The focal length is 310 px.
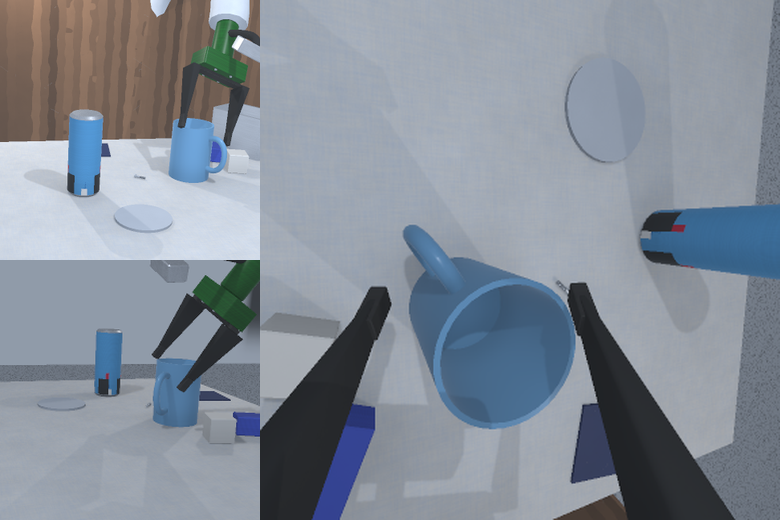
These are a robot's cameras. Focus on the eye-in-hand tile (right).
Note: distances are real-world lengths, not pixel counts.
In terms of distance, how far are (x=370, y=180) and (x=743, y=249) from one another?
26.2 cm

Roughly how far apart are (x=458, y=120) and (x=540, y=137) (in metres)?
0.069

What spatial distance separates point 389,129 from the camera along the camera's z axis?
0.660ft

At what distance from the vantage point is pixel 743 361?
5.021 ft

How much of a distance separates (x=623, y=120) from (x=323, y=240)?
263mm

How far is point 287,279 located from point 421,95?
0.150 m

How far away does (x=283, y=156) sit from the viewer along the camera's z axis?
0.581ft

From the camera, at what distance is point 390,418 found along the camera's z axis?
22.2 cm

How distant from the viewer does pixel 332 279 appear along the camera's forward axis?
0.195 m

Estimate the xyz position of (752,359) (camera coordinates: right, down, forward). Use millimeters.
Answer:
(1120, 483, 1558)

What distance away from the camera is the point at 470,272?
16.6cm

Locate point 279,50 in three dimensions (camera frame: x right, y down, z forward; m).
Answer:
(-0.141, -0.123, 0.171)

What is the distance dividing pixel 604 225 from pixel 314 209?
23.2 cm

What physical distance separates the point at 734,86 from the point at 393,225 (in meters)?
0.386

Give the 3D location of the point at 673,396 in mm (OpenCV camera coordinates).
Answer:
(173, 154, 359)

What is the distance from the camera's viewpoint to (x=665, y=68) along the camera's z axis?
302 mm

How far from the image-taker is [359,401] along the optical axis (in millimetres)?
211

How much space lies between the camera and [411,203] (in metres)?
0.212
